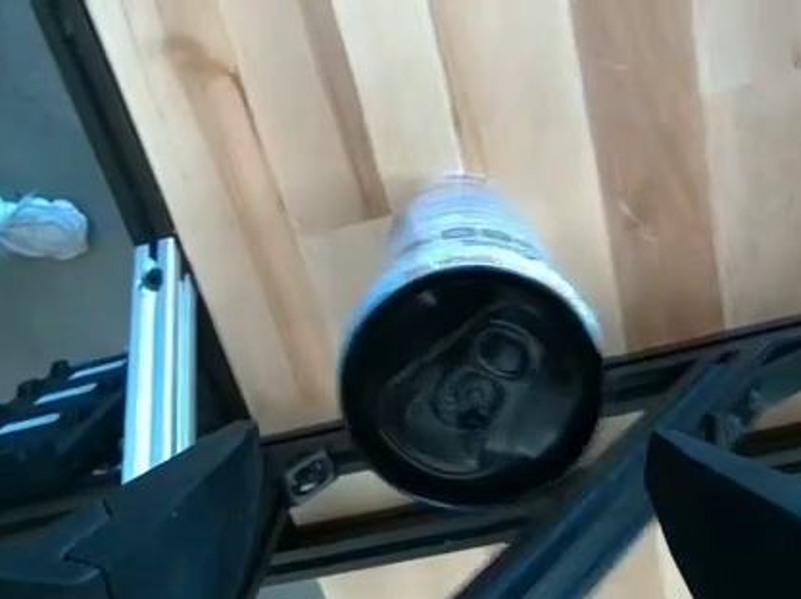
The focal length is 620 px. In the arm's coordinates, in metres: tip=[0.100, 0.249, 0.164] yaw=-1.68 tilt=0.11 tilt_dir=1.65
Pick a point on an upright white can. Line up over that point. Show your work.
Upright white can: at (473, 365)
Spot straight below the gripper: (472, 399)
Error right in the picture ≈ 0.000 m
Error up in the picture ≈ 0.007 m
Picture right, in the arm's axes = (cos(yaw), sin(yaw)) = (cos(-1.68), sin(-1.68)) = (-0.109, -0.994)
Picture up, in the arm's axes = (-sin(yaw), cos(yaw)) = (0.994, -0.109)
Move = error right · picture right + error up · picture up = 0.000 · (-0.109, -0.994) + 0.007 · (0.994, -0.109) = (0.007, -0.001) m
New position = tip + move = (0.100, 0.249) + (0.007, -0.001) = (0.107, 0.248) m
Distance to move = √(0.007² + (-0.001)²) = 0.007 m
Lined up before the move (within 0.02 m)? 0.007 < 0.02, so yes
